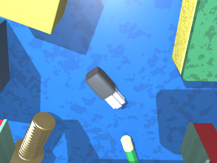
- The plug at 104,87 and the surface at 57,133: how much farther off is the second one? A rough figure will do. Write numbers in words.
- Five centimetres.
- The surface at 135,62 and the surface at 194,110: how much farther off is the second one? A rough figure will do. Write numbers in words.
- Three centimetres.
- The surface at 197,71 and the surface at 134,66: how much farther off is the second one? A rough figure will do. Write numbers in words.
- Three centimetres.
